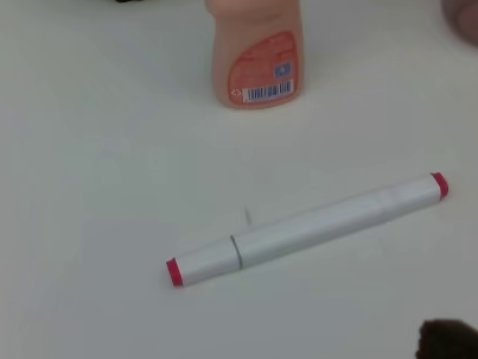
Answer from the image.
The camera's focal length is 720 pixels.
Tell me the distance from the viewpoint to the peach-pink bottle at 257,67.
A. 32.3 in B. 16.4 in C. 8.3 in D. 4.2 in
B

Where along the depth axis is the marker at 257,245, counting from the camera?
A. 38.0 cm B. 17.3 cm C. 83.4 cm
A

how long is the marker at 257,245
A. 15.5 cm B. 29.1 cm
A

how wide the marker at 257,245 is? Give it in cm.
1.8 cm

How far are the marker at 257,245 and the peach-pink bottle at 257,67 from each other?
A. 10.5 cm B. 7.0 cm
A

